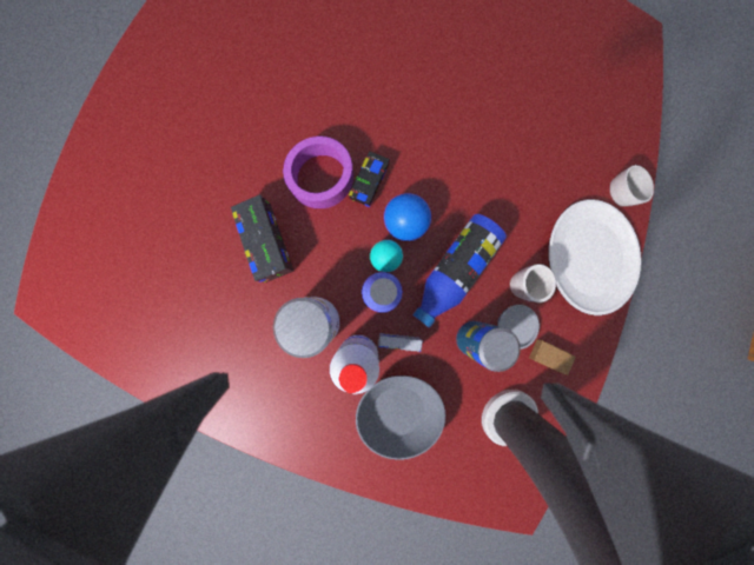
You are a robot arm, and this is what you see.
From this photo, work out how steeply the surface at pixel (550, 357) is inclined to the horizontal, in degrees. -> 0°
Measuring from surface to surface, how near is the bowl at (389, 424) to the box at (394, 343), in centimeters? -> 3.7 cm
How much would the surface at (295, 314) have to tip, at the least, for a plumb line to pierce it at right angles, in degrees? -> 0°
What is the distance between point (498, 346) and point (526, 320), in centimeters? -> 16.0 cm
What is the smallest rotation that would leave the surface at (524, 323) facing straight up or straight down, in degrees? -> 0°
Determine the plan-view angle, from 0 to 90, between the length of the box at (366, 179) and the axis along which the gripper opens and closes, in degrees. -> 68°
